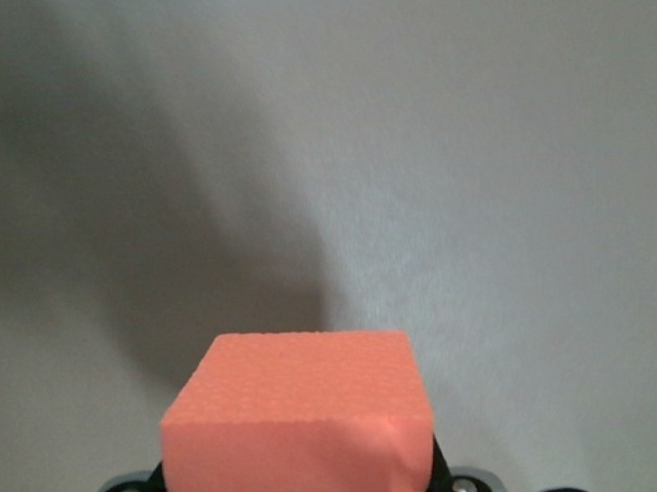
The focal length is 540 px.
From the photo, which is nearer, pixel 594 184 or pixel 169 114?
pixel 169 114

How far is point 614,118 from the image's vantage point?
226 millimetres

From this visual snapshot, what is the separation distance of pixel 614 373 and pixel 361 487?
0.599 ft

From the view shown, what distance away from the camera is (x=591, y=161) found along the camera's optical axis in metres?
0.227

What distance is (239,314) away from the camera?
0.713 ft

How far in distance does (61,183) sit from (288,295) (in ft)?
0.313

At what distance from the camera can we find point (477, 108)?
217mm

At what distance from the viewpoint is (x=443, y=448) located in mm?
238

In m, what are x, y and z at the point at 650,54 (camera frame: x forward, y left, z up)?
(0.223, -0.139, 0.082)

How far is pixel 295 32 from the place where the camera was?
0.204 m

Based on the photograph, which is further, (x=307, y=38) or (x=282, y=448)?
(x=307, y=38)

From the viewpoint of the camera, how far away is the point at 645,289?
0.239 metres

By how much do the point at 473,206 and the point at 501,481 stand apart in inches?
5.06

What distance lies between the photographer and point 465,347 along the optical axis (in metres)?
0.232

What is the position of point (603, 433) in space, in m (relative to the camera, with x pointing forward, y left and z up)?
(0.247, -0.130, -0.088)

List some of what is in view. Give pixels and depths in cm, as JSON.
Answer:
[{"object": "orange cube", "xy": [299, 455], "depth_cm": 11.1}]

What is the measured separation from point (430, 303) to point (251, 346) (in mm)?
98

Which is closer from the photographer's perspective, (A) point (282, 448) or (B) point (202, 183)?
(A) point (282, 448)
